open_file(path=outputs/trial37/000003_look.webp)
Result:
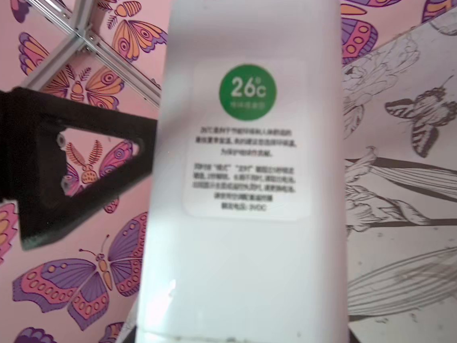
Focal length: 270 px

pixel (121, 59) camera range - 68.9 centimetres.
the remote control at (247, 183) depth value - 7.2 centimetres.
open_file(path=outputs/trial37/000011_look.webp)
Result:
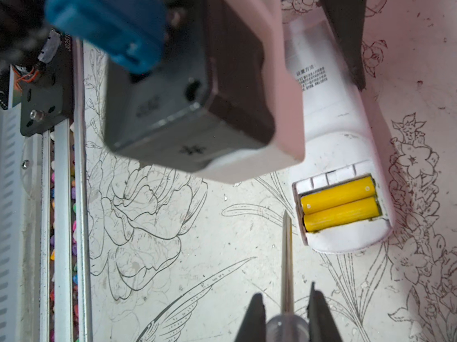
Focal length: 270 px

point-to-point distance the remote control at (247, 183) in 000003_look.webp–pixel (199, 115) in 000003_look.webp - 2.3 centimetres.
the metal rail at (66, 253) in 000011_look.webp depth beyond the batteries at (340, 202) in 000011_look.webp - 14.4 centimetres.
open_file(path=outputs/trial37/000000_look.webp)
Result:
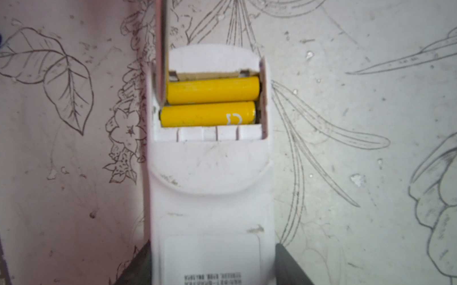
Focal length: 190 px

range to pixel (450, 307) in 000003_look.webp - 18.1 centimetres.
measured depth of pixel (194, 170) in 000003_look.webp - 7.4 centimetres.
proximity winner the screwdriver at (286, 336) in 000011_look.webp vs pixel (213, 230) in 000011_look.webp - The screwdriver at (286, 336) in 000011_look.webp.
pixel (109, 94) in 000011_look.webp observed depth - 6.7 centimetres.
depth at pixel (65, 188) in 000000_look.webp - 9.4 centimetres.
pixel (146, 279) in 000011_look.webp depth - 23.7 centimetres.
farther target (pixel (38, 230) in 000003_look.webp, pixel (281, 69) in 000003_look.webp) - Pixel (38, 230) in 000003_look.webp.
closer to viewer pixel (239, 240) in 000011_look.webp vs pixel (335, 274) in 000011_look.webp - Pixel (335, 274) in 000011_look.webp.
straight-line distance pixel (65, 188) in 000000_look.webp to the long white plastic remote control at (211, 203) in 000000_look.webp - 8.0 centimetres.
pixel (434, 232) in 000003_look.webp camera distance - 21.2 centimetres.
